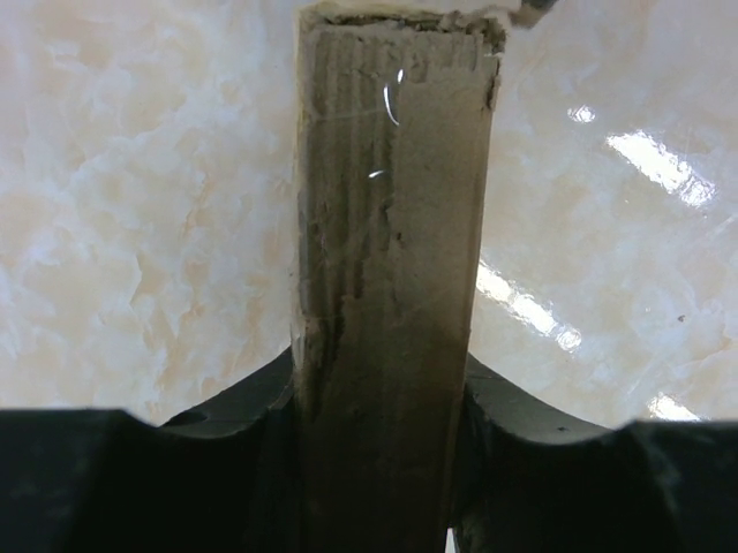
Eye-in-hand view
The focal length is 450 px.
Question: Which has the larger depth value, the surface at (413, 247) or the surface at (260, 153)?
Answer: the surface at (260, 153)

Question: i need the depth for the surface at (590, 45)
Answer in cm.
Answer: 18.5 centimeters

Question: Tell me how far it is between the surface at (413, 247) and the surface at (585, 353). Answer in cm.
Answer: 17.1 centimeters

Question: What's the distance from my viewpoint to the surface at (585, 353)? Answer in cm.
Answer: 21.4 centimeters

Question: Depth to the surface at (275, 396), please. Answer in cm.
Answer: 8.7 centimeters

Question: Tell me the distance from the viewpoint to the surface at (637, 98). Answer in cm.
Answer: 18.8 centimeters

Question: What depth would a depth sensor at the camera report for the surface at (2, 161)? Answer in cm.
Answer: 21.5 centimeters

